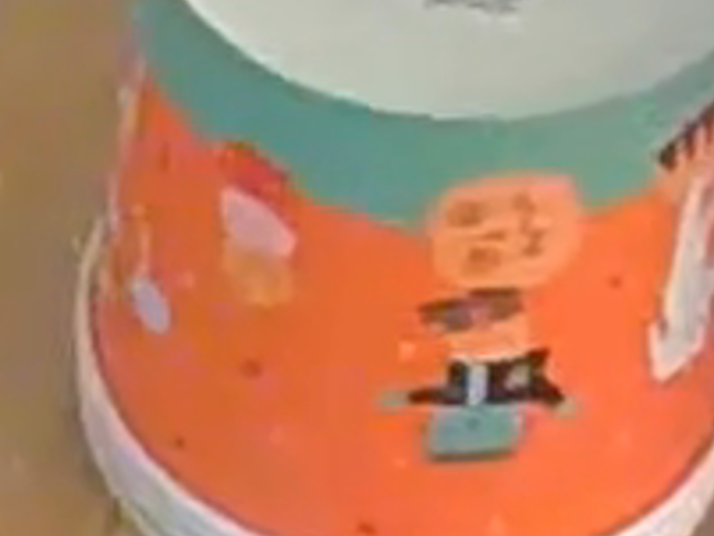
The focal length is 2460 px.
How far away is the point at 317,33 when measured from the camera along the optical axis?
492 mm

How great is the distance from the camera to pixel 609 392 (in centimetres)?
52.9

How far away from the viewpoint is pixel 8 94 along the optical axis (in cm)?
68.1

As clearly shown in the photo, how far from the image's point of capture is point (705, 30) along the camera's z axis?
1.631 ft

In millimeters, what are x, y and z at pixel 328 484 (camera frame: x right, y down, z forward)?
(-6, 47, 535)

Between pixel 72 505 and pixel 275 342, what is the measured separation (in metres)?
0.107

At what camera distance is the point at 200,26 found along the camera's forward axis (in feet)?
1.616

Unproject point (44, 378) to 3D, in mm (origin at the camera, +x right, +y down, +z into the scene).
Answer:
(-80, 28, 625)

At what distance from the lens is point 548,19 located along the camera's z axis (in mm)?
501

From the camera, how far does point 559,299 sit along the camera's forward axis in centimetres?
50.6

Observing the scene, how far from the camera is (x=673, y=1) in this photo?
1.651 ft

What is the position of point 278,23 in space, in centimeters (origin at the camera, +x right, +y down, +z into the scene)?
(-1.6, -4.9, 49.3)

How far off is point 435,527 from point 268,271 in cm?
7.3

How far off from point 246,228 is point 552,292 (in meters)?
0.063

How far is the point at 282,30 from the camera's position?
49.2cm
